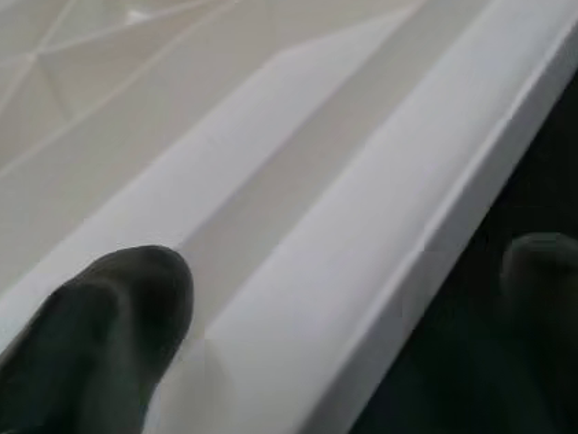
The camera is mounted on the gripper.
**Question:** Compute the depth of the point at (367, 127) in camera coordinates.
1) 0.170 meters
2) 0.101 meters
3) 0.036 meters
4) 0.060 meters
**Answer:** 1

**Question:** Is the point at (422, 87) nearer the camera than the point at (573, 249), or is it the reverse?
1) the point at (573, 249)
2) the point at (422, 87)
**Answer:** 1

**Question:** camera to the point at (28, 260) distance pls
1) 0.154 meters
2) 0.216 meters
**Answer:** 1

